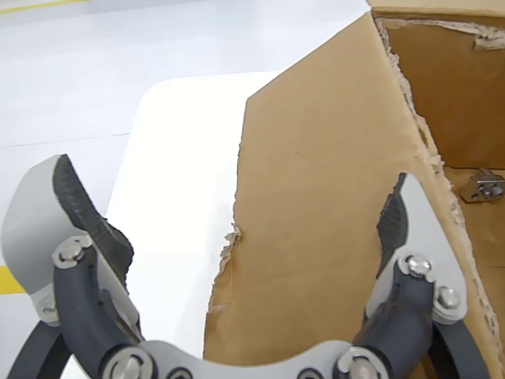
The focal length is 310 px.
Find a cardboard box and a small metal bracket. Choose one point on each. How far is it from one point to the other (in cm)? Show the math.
Cardboard box: at (468, 71), depth: about 23.9 cm
Small metal bracket: at (485, 185), depth: about 28.8 cm
Offset in the image plane: about 10.7 cm
Depth offset = 28.8 - 23.9 = 4.9 cm
Straight-line distance = sqrt(offset in the image plane^2 + depth offset^2) = sqrt(10.7^2 + 4.9^2) = 11.8 cm
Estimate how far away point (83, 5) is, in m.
2.464
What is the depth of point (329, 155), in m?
0.152
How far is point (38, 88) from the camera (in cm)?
173.5
